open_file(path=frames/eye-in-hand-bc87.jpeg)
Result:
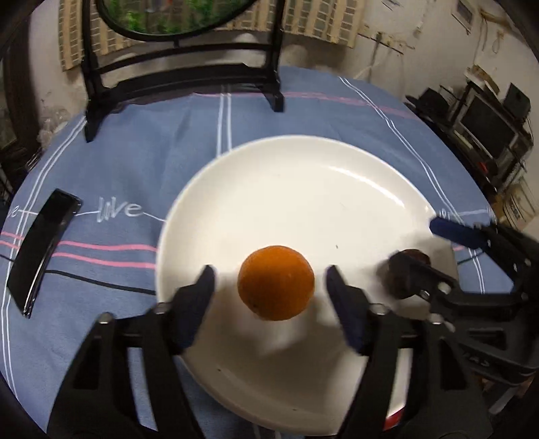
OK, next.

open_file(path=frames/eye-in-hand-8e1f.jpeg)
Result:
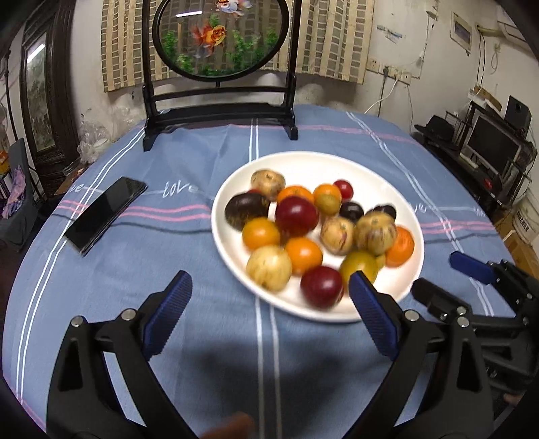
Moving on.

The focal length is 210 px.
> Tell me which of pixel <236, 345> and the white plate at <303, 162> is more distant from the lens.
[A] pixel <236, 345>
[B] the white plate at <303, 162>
B
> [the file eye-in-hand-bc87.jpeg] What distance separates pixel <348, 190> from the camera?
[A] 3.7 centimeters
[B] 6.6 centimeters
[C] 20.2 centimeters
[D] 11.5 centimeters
C
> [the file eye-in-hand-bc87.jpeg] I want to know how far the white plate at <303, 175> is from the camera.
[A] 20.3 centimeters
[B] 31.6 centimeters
A
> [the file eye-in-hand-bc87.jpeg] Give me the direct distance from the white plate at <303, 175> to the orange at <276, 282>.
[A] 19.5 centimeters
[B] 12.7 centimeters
B
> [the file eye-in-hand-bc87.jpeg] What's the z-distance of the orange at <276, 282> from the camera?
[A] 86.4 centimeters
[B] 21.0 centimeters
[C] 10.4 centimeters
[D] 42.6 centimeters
C
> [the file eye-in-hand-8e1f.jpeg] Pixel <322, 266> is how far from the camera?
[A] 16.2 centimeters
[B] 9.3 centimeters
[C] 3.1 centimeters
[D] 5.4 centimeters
A
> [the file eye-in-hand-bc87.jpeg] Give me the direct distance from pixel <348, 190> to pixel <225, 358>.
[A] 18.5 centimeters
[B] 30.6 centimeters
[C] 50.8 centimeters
A
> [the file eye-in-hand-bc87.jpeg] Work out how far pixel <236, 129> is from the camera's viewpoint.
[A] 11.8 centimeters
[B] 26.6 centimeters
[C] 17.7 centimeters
B
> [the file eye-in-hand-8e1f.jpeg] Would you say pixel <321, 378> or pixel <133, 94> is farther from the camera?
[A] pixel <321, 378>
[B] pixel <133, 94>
B
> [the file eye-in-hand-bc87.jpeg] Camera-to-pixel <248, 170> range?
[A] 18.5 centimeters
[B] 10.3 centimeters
A
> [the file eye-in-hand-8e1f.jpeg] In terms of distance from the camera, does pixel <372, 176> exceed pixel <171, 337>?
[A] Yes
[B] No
A
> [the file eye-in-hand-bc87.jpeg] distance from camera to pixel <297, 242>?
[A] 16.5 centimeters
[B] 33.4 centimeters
A
